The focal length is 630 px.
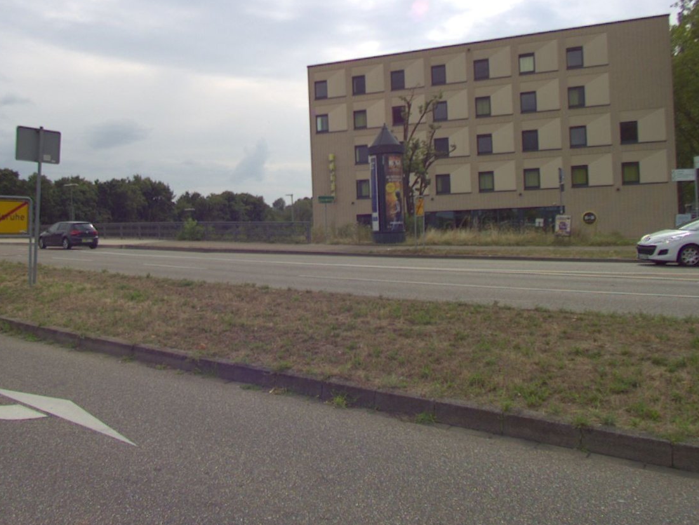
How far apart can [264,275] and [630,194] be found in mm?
38852

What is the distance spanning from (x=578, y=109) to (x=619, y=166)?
4704 millimetres

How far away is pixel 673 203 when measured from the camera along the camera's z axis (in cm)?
4652

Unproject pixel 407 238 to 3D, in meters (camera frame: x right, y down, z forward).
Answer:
(2.68, -1.19, 31.41)

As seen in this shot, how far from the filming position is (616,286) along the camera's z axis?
40.6 feet

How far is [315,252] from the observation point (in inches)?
1008

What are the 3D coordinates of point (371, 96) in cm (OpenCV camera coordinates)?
(174, -1290, 5093)

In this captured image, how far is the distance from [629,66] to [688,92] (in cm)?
1435

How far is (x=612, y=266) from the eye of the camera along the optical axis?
18829mm

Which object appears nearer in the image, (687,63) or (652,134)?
(652,134)

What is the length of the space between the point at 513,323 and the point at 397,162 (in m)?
23.0

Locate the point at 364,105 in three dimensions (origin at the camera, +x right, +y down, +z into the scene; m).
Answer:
(1.11, -12.33, 51.20)

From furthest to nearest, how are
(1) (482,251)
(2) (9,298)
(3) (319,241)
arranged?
(3) (319,241)
(1) (482,251)
(2) (9,298)

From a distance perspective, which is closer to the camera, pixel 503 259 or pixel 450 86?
pixel 503 259

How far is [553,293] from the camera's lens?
10846 millimetres

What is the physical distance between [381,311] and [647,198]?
43862mm

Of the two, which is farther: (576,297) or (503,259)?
(503,259)

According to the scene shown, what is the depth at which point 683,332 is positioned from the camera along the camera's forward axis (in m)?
6.37

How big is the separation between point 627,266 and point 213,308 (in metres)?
13.7

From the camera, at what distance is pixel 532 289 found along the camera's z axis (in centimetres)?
1162

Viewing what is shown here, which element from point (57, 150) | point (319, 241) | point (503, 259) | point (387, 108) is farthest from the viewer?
point (387, 108)

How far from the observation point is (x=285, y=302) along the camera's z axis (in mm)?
8606

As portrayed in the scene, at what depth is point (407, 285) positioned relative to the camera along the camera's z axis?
12.5 meters
